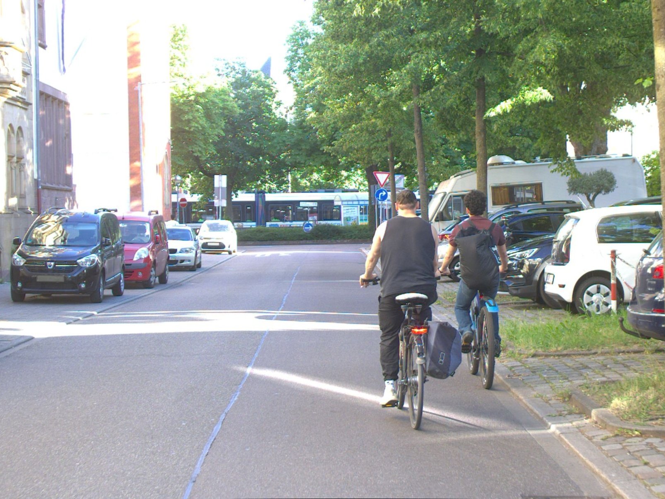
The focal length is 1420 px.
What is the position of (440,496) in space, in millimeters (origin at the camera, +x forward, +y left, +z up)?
(7961, -606, -1369)

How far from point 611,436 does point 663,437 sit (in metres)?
0.40

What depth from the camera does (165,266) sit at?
33.8 meters

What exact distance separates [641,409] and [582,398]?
1.11 meters

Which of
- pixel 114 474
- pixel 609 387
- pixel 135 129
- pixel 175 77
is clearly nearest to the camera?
pixel 114 474

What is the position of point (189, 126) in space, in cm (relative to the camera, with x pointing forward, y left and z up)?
(7619, 764, 655)

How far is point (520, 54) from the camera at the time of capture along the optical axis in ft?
80.4

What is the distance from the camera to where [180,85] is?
2766 inches

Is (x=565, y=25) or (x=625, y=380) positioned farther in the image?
(x=565, y=25)

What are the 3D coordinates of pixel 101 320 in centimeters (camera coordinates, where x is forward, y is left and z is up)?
(2180, 354, -107)

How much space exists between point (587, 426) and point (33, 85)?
24181mm

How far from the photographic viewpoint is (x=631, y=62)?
24.3 m

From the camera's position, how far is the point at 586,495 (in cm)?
807

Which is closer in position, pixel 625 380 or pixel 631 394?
pixel 631 394

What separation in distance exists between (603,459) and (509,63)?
51.8 feet

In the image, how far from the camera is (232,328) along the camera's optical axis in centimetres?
1921

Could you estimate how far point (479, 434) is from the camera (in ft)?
33.3

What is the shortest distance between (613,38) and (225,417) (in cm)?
1336

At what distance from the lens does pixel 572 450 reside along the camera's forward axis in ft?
31.3

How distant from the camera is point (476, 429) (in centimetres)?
1041

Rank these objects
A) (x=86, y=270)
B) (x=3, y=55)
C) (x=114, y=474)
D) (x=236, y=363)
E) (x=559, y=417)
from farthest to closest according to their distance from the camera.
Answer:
(x=3, y=55)
(x=86, y=270)
(x=236, y=363)
(x=559, y=417)
(x=114, y=474)

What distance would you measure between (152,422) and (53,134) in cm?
3068

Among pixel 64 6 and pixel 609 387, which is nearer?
pixel 609 387
